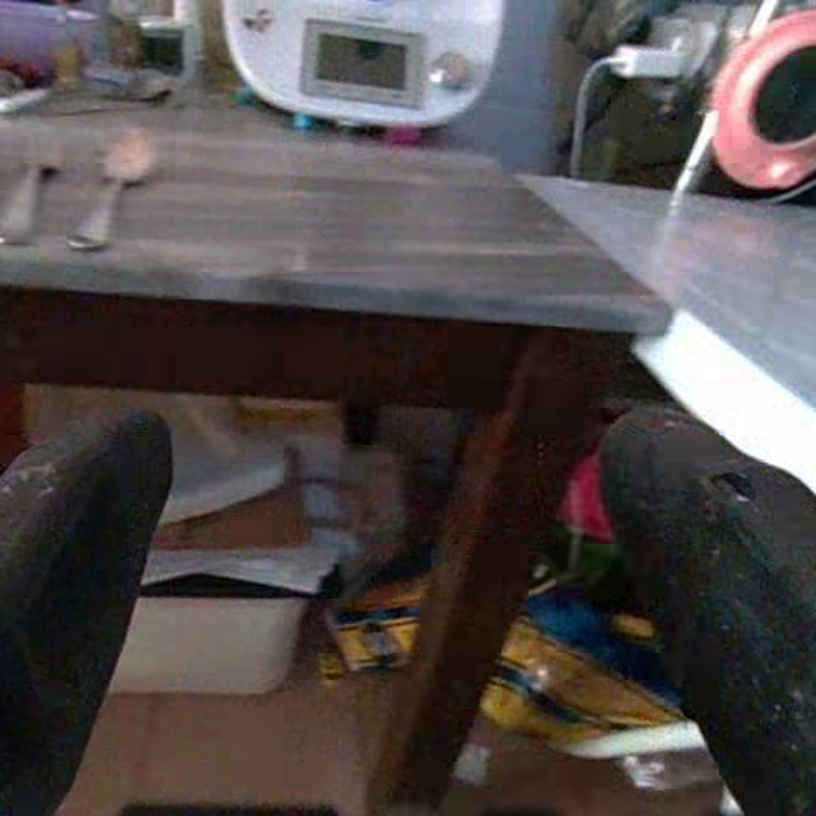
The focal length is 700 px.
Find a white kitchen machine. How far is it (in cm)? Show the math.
Location: (393, 63)
Edge pixels: (235, 63), (493, 63)
Span in pixels = 493 − 235 = 258 px
Actual span ≈ 25.2 cm
Distance from the camera = focal length × actual span ÷ span in pixels = 700 × 25.2 ÷ 258 = 68.4 cm
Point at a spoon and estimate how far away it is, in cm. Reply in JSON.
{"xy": [128, 162], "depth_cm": 48.5}
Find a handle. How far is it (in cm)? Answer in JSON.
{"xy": [94, 233], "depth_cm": 37.4}
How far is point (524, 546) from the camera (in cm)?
50.2
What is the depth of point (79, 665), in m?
0.071
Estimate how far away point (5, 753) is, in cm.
6.2
